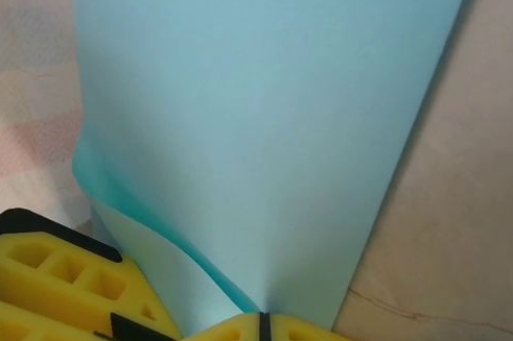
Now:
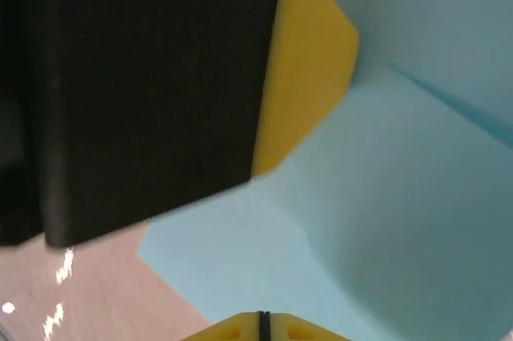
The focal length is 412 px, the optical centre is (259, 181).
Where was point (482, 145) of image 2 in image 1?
[207, 274]
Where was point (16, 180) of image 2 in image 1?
out of view
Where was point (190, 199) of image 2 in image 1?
moved
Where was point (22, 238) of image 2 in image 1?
moved
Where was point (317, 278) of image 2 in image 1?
out of view
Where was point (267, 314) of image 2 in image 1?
on the gripper
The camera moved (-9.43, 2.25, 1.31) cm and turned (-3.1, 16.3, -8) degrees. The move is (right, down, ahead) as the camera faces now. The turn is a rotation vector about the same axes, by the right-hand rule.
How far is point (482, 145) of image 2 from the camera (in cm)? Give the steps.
In image 1: (207, 274)
Lens distortion: small
With the camera's turn undone = (207, 274) rotated by (3.1, -16.3, 8) degrees = (69, 240)
Shift in x = 69 − 482 = -413 px
Pixels from centre = 69 − 259 = -190 px
Depth = (focal length × move right − pixels from centre × move ahead) / shift = (412 × (-9.43) − (-190) × 1.31) / (-413) = (-3885.16 − (-248.9)) / (-413) = -3636.26 / (-413) = 8.8 cm
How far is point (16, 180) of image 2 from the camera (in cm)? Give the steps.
In image 1: out of view, so can't triangulate
Depth ≈ 6.5 cm
